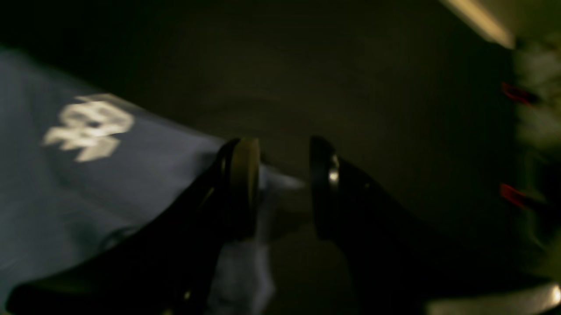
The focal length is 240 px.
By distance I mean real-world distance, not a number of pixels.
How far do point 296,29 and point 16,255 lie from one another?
355mm

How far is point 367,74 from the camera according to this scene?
0.36 m

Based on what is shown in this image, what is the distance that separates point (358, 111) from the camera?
33.9 centimetres

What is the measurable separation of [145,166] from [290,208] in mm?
150

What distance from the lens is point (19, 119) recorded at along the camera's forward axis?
185mm

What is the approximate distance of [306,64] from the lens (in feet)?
1.03

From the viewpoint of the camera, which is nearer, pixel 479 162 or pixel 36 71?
pixel 36 71

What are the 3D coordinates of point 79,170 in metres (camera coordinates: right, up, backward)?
(-0.165, -0.010, -0.195)

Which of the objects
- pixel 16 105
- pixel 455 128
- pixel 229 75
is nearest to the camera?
pixel 16 105

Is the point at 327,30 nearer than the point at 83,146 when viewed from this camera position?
No

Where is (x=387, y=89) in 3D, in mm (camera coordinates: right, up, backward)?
(164, 106, -371)

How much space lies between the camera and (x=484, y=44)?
1.751 feet

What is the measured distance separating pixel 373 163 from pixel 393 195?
2.11 inches

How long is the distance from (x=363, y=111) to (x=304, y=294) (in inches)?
9.72

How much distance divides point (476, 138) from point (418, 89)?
0.499 ft

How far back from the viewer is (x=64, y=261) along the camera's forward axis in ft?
0.59

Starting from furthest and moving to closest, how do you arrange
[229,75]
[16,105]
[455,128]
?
[455,128], [229,75], [16,105]

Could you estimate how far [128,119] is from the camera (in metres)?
0.22

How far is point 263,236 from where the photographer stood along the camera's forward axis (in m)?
0.25

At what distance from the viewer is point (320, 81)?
1.050 ft

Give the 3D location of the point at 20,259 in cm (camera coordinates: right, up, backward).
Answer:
(-18.9, -7.4, -17.0)

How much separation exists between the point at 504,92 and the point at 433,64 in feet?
0.75
